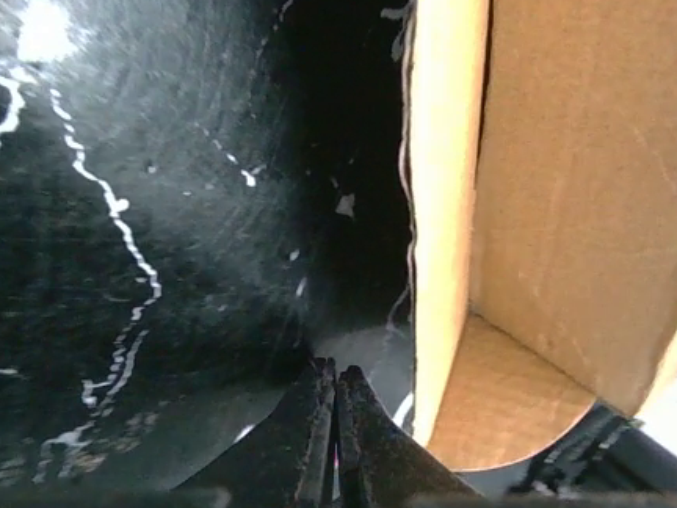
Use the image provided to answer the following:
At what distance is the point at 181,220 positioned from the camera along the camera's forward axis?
9.8cm

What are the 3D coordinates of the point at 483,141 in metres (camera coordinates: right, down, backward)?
(0.029, -0.022, -0.135)

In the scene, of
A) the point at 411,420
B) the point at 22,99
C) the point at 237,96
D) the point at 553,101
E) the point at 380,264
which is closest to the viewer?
the point at 22,99

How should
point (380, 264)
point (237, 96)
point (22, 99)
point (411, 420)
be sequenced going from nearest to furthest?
point (22, 99), point (237, 96), point (380, 264), point (411, 420)

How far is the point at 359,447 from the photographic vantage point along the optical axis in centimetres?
9.4

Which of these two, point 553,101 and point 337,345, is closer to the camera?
point 553,101

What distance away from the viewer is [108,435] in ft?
0.366

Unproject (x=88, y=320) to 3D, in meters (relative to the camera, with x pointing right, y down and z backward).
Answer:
(-0.035, 0.010, -0.096)

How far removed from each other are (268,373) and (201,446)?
0.019 meters

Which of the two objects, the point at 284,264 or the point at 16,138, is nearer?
the point at 16,138

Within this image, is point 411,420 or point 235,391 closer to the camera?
point 235,391

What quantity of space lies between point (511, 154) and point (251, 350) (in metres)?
0.062

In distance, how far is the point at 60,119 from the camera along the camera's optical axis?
7.8 cm

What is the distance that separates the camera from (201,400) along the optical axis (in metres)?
0.125

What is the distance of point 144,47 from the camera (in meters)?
0.081

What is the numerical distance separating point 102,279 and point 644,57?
84 mm

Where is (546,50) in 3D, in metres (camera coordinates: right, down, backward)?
(0.034, -0.033, -0.112)

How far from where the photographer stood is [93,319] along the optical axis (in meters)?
0.097

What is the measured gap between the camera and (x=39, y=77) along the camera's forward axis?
74 millimetres

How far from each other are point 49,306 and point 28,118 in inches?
1.06

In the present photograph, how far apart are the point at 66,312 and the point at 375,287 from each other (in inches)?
2.80

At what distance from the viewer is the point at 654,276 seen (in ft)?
0.410

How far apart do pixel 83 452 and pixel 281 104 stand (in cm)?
6.5
